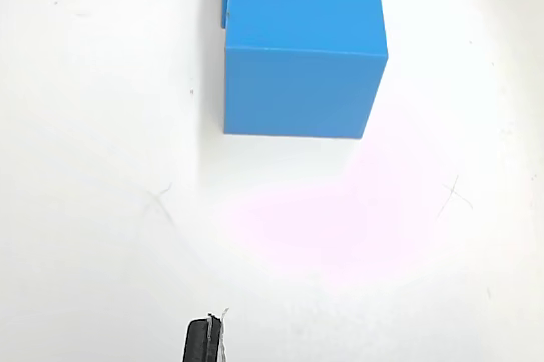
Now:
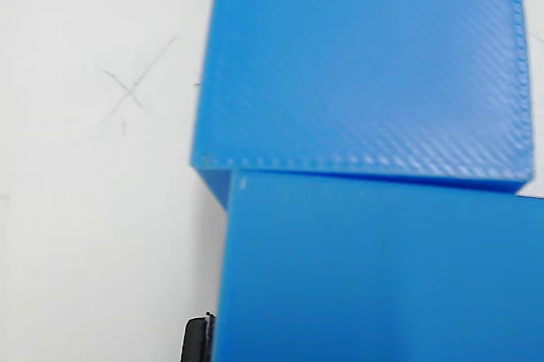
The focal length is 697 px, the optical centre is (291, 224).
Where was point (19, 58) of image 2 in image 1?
out of view
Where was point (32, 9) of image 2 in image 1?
out of view
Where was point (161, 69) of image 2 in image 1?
out of view
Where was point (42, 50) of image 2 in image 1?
out of view
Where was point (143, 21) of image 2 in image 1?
out of view
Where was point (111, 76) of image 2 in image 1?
out of view
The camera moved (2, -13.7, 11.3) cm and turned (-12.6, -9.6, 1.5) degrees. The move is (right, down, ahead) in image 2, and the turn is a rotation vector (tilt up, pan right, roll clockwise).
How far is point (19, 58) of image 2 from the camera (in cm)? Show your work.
In image 1: out of view, so can't triangulate
Estimated depth ≈ 14.8 cm
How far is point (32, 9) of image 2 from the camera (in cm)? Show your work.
In image 1: out of view, so can't triangulate
Estimated depth ≈ 15.0 cm
